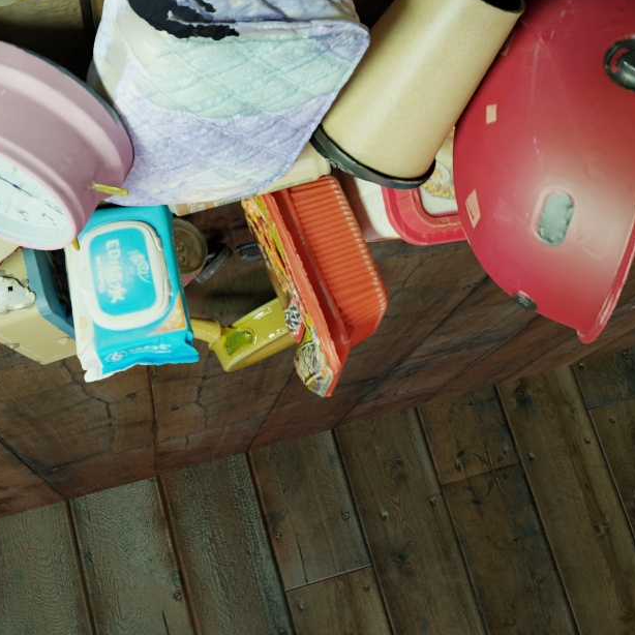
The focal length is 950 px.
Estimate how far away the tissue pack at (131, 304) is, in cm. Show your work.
Endpoints: (108, 207), (137, 365)
Real size ≈ 12.6 cm
Size in pixels = sqrt((137 - 108)^2 + (365 - 207)^2) = 161 px
Distance from the camera = focal length * real size / size in pixels = 950 * 12.6 / 161 = 74.3 cm
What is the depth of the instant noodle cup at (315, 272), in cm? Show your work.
Endpoints: (263, 194), (330, 395)
Real size ≈ 17.1 cm
Size in pixels = sqrt((330 - 263)^2 + (395 - 194)^2) = 212 px
Distance from the camera = focal length * real size / size in pixels = 950 * 17.1 / 212 = 76.6 cm
